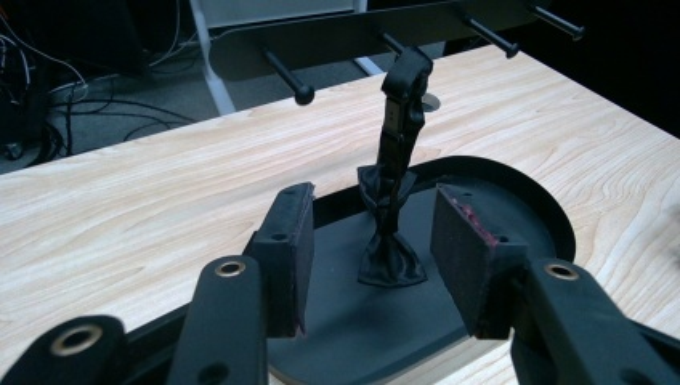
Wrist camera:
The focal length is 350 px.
Query: Is the tray floor at (515, 199) nearer than 17 cm to the camera or not? (yes/no)
Result: No.
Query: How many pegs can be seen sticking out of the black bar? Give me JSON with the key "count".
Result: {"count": 4}
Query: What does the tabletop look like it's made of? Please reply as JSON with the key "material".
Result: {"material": "wood or wood-look laminate"}
Query: Depth-wise, pixel (376, 371) or pixel (244, 214): which comes first?
Result: pixel (376, 371)
Query: Of the black rack at (321, 36) and pixel (106, 286), which is a longer way from the camera?
Result: pixel (106, 286)
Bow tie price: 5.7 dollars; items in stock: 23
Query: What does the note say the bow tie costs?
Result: 5.7 dollars
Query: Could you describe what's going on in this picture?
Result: A dark gripper reaches over a tabletop toward a black item with a bow-like piece of fabric, which is upright between its jaws. Behind it is a black bar with pegs sticking out, and a rounded black base sits below. Loose cables lie on the floor in the background.
